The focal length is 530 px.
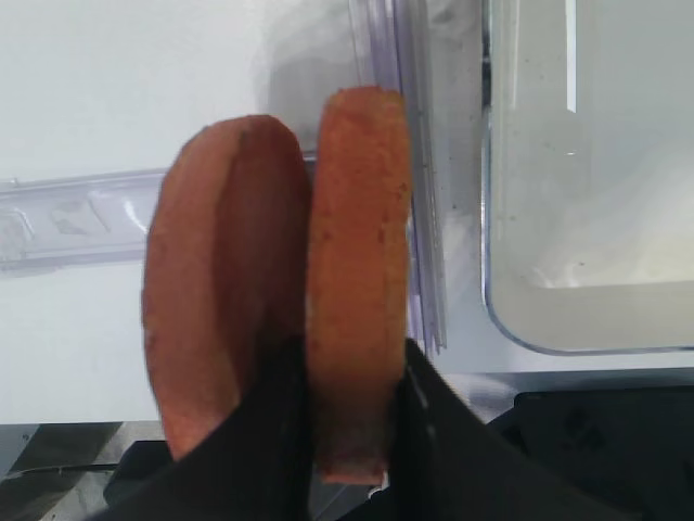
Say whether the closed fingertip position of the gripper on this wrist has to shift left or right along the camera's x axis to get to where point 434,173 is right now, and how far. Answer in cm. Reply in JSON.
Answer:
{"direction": "right", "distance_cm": 2.7}

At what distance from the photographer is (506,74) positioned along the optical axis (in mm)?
154

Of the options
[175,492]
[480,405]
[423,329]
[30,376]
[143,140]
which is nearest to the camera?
[175,492]

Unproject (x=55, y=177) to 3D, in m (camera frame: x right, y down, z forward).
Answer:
(-0.103, -0.021, 0.189)

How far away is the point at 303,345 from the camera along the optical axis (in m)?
0.111

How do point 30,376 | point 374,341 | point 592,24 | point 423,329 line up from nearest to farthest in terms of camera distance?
point 374,341
point 592,24
point 423,329
point 30,376

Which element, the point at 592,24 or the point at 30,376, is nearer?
the point at 592,24

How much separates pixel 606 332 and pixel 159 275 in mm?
150

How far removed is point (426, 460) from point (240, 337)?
0.044 metres

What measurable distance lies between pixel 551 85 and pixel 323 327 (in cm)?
11.0

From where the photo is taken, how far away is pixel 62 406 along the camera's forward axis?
0.844 ft

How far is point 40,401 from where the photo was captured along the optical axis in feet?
0.842

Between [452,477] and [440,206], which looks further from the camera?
[440,206]

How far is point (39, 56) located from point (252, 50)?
68mm

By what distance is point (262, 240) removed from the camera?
11.7cm

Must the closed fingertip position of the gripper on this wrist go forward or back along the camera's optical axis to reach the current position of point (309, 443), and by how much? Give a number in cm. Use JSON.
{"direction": "back", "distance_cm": 2.0}

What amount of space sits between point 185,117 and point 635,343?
0.542ft

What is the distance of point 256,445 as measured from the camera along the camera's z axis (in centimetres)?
7.5

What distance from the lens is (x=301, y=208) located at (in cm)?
14.7

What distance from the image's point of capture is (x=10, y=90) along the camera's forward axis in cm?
17.4

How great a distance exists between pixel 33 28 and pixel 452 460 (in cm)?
17.0

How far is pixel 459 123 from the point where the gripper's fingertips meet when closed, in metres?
0.083

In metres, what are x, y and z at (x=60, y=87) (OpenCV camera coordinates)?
(-0.092, -0.048, 0.172)

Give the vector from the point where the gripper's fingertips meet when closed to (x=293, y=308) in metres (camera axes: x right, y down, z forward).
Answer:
(-0.014, -0.010, 0.009)

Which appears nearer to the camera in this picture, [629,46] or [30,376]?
[629,46]

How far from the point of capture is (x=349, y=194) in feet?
0.291

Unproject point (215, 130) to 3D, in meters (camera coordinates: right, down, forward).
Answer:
(-0.030, -0.024, 0.119)
